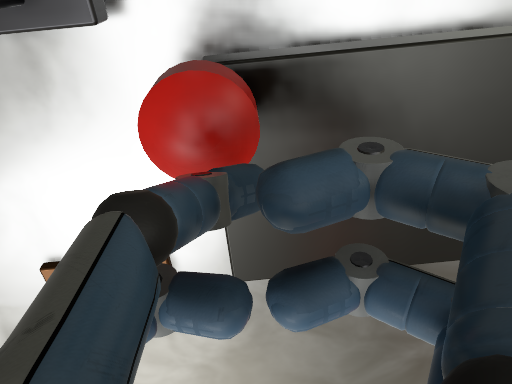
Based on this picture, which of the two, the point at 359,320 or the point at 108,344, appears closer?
the point at 108,344

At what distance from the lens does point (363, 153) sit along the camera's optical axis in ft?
0.30

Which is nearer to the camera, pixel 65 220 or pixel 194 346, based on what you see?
pixel 65 220

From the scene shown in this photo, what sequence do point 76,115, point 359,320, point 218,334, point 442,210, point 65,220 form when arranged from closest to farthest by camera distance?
point 442,210 < point 218,334 < point 76,115 < point 65,220 < point 359,320

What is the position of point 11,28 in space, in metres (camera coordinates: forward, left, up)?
(0.160, 0.105, 0.070)

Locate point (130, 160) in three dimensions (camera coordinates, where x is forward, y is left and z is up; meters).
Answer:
(0.227, 0.077, 0.019)

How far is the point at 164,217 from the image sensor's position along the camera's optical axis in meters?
0.08

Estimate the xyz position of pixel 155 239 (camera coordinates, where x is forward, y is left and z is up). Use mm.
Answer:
(79, 21, -10)

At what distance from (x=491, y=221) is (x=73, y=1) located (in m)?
0.17

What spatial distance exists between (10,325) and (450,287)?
0.33 m

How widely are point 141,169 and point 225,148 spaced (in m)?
0.10

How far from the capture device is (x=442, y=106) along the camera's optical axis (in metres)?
0.19

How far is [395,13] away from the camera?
19.2cm

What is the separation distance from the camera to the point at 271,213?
3.42 inches

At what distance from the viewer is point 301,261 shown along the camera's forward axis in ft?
0.78

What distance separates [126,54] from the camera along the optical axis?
7.70 inches

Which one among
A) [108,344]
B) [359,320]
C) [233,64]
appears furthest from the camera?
[359,320]

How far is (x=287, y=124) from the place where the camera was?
0.19 meters

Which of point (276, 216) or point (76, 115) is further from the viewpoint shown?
point (76, 115)

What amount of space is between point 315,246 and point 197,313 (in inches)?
5.42

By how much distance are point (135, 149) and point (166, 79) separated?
93 mm

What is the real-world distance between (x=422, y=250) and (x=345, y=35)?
5.50 inches

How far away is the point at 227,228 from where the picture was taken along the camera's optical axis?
0.724 ft
